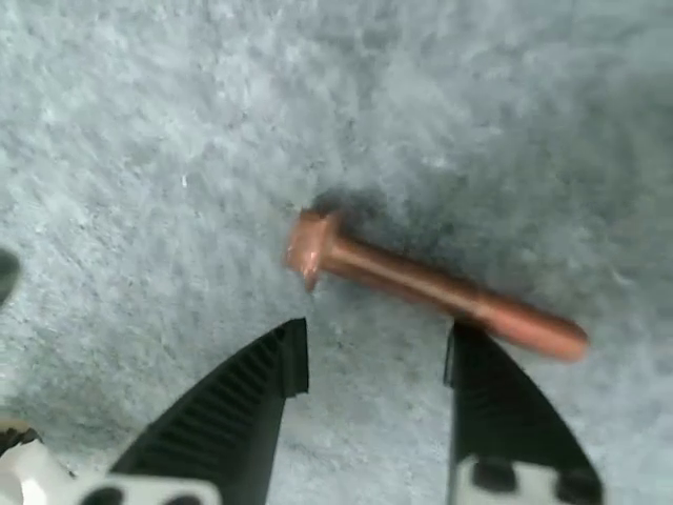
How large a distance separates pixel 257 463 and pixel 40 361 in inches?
5.12

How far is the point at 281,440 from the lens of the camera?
17.3 centimetres

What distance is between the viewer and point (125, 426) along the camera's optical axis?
7.55 inches

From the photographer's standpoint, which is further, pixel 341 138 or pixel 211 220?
pixel 211 220

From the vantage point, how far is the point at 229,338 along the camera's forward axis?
0.489 ft

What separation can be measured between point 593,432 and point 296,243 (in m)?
0.103

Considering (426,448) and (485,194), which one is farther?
(426,448)

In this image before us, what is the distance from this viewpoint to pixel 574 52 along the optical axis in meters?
0.087

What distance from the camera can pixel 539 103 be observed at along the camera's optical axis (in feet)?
0.303

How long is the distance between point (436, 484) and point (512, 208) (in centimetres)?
11.0

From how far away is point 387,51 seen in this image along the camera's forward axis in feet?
0.306

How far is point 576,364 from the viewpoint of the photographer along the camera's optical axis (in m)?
0.125

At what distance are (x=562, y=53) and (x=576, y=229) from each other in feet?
0.123

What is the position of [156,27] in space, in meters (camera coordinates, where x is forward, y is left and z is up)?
(0.100, 0.038, 0.047)

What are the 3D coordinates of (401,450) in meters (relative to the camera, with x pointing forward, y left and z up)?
(0.161, -0.022, -0.067)

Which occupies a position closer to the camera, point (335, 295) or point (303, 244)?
point (303, 244)

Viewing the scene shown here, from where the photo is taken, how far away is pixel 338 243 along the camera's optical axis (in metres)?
0.111

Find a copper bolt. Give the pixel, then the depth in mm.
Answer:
(421,285), 113 mm
